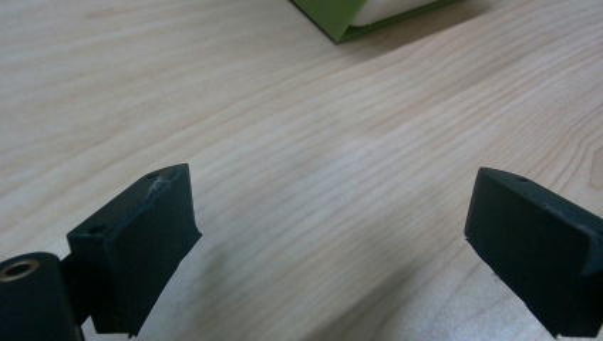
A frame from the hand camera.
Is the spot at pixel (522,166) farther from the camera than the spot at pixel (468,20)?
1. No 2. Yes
1
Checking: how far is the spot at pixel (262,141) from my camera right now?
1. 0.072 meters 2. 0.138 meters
2
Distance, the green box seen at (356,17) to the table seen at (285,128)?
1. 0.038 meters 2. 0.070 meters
2
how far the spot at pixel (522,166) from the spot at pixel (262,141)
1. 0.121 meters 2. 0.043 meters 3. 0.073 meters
1
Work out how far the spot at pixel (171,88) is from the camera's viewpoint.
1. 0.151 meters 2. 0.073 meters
1
